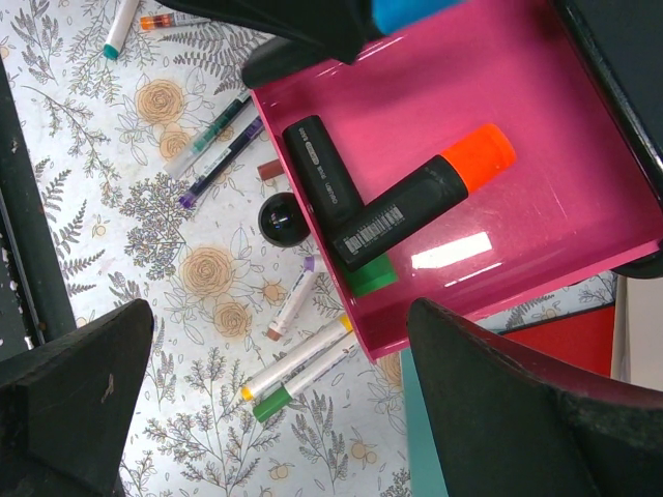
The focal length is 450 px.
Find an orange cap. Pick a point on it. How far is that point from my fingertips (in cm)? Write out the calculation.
Where the fingertips would meet: at (279, 308), depth ≈ 14.9 cm
Orange cap: at (480, 155), depth ≈ 22.9 cm
Forward = object depth − fingertip depth = 22.9 − 14.9 = 8.0 cm
Right of the fingertips ≈ 10.2 cm
Down from the fingertips ≈ -6.8 cm
Straight-line distance = √(forward² + right² + down²) = √(8.0² + 10.2² + (-6.8)²) = 14.6 cm
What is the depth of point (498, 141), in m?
0.229
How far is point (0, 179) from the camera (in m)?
0.358
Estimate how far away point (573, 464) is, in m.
0.065
